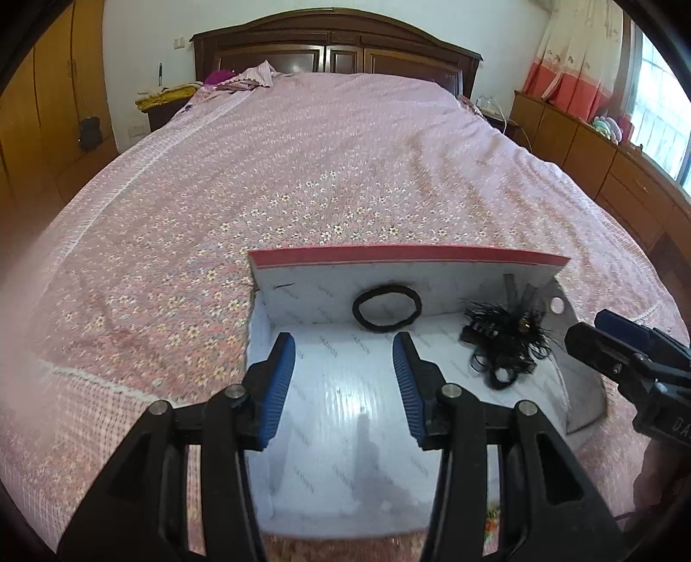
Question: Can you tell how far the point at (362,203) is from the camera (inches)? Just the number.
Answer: 14

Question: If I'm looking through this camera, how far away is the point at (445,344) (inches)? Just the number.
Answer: 8

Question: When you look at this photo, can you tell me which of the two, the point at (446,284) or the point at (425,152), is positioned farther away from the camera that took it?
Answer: point at (425,152)

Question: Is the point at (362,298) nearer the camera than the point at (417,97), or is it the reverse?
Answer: point at (362,298)

